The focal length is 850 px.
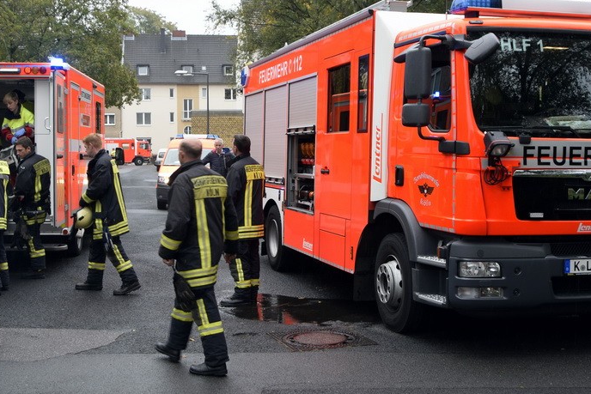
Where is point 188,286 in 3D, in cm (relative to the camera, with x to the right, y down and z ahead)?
(-77, 65, 614)

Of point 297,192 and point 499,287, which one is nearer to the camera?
point 499,287

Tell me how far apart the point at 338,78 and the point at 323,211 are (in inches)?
57.5

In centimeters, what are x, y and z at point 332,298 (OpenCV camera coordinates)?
(42, 113, 947)

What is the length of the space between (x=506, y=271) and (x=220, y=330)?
2197mm

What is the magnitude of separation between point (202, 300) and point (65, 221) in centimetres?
568

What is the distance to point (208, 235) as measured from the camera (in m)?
6.10

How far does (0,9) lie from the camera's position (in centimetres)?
2275

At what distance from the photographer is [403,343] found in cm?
715

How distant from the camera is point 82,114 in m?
12.5

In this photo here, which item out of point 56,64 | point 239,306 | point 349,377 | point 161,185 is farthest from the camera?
point 161,185

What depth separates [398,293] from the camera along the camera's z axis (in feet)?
24.2

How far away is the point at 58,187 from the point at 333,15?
15.1 m

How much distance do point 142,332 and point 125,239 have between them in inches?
316

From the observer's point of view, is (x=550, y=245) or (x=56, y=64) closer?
(x=550, y=245)

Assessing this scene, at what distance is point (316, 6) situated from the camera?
2477cm

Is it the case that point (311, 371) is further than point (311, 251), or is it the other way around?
point (311, 251)

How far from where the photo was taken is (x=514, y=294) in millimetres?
6464

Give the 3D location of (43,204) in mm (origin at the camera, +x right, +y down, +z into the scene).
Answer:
(-3146, 97, 10551)

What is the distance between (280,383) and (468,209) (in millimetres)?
1904

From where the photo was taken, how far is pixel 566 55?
22.1 feet

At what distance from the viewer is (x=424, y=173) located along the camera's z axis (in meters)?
6.91

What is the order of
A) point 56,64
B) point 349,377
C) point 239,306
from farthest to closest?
point 56,64 > point 239,306 > point 349,377
